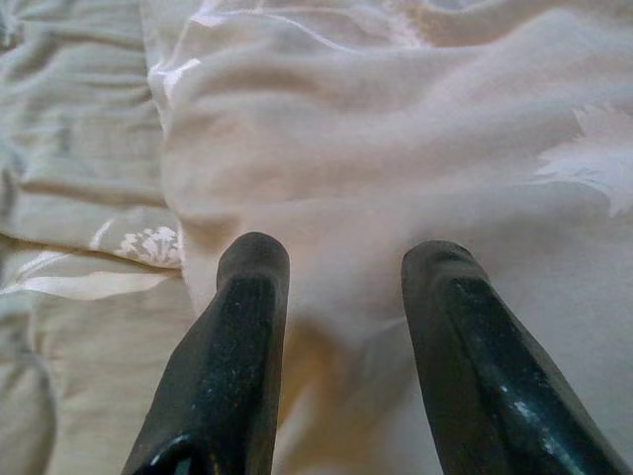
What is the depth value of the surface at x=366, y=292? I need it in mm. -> ~127 mm
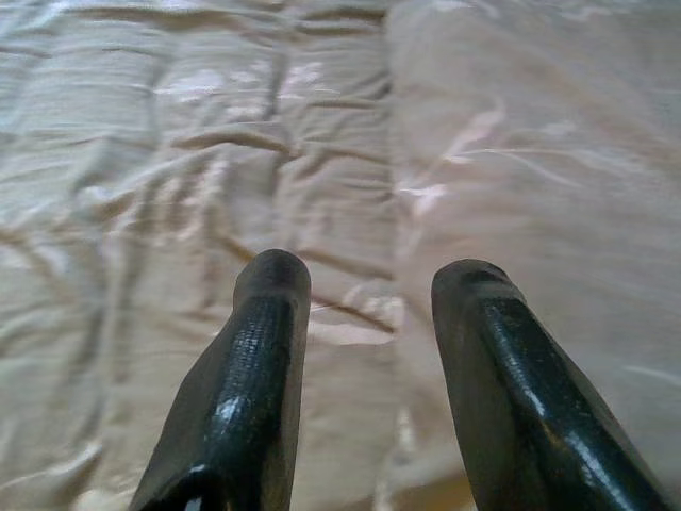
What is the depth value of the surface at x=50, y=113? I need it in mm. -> ~463 mm
